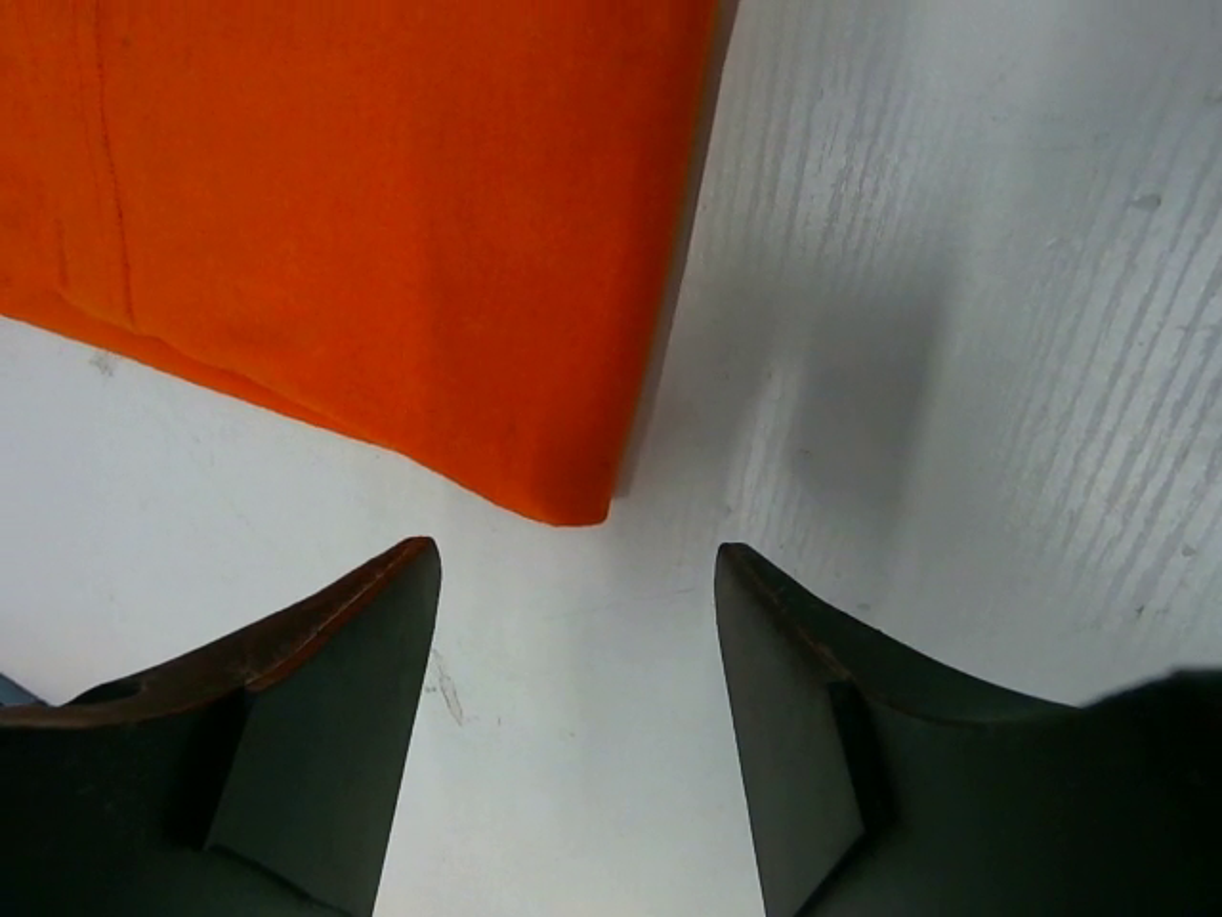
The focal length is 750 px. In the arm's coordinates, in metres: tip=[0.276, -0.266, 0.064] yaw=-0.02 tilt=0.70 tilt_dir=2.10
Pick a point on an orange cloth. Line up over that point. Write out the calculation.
Orange cloth: at (384, 220)
Going straight down, the gripper lands at: (654, 489)
Gap right in the image ≈ -0.062 m
Gap up in the image ≈ 0.065 m
Image right, in the arm's axes = (cos(yaw), sin(yaw)) = (cos(-0.02), sin(-0.02)) = (1.000, -0.020)
Image up, in the arm's axes = (-sin(yaw), cos(yaw)) = (0.020, 1.000)
Move = gap right × image right + gap up × image up = -0.062 × (1.000, -0.020) + 0.065 × (0.020, 1.000) = (-0.061, 0.066) m
New position = tip + move = (0.276, -0.266) + (-0.061, 0.066) = (0.215, -0.200) m
Length of the move = √((-0.061)² + 0.066²) = 0.090 m
Lined up before moving (within 0.02 m)? 0.090 ≥ 0.02, so no
